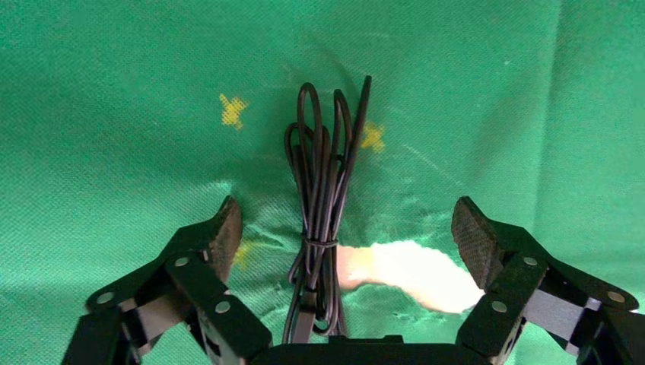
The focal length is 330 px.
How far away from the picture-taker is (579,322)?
0.09 m

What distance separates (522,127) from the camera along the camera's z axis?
173mm

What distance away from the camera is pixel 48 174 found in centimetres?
14.0

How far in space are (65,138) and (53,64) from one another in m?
0.03

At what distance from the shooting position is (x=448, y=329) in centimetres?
17.9

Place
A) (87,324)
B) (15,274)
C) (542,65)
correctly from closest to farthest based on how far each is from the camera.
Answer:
(87,324) → (15,274) → (542,65)

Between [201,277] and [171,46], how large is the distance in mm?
104

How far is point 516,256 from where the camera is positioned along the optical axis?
0.334ft

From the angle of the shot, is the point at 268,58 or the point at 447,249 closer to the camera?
the point at 268,58

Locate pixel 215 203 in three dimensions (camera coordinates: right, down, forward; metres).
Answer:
(-0.050, 0.008, 0.153)

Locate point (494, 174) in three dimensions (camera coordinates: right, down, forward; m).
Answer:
(0.089, -0.006, 0.173)

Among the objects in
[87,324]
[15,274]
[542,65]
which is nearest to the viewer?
[87,324]

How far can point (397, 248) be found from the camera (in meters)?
0.17

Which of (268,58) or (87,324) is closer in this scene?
(87,324)

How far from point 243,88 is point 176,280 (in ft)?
0.29

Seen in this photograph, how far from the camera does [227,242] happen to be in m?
0.13

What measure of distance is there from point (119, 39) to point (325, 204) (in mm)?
112

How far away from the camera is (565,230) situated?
18.4cm

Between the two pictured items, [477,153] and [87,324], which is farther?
[477,153]

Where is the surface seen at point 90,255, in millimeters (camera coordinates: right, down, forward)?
(-104, 31, 147)

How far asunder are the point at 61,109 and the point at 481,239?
178 millimetres

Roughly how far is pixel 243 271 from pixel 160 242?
0.04m

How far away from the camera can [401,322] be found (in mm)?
174
